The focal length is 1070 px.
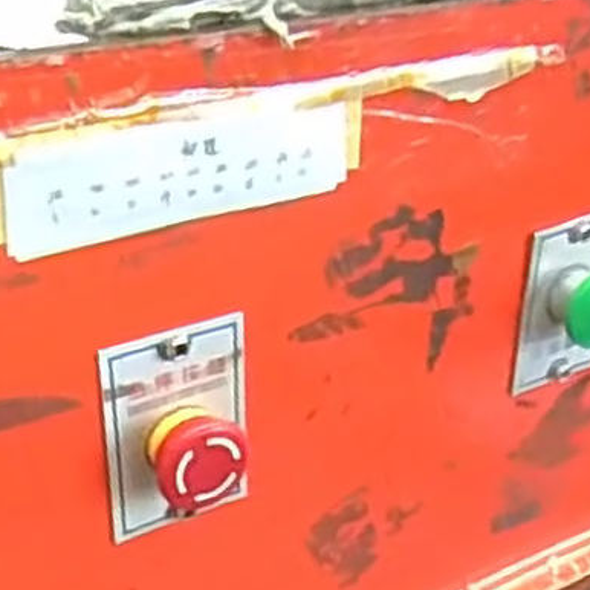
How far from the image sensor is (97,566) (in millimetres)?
435

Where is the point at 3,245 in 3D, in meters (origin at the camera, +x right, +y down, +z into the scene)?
(-0.095, -0.016, 0.353)

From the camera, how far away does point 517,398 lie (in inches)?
21.22

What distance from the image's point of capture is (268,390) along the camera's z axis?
441mm

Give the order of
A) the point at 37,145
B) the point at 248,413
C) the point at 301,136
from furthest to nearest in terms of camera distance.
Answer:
the point at 248,413 → the point at 301,136 → the point at 37,145

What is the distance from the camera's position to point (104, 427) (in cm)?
40.6

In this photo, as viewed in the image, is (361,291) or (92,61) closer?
(92,61)

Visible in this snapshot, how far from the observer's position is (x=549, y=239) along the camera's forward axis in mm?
497

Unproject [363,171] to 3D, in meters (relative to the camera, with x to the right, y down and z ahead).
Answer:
(0.027, -0.048, 0.421)

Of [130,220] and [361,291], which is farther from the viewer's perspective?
[361,291]

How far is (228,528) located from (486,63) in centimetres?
22.3

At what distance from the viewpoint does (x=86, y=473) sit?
41.2cm

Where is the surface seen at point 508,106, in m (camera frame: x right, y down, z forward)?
(0.089, -0.079, 0.447)

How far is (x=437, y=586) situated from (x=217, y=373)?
22.1 centimetres

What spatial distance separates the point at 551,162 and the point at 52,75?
0.24 metres

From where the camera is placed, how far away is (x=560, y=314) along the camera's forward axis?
516 millimetres

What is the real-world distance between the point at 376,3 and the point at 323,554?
0.842ft

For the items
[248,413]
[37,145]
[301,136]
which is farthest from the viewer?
[248,413]

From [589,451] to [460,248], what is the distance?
17.7cm

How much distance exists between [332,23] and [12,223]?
5.30 inches

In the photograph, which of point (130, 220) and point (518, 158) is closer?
point (130, 220)

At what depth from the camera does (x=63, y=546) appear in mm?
424

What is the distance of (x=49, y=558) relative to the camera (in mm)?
424
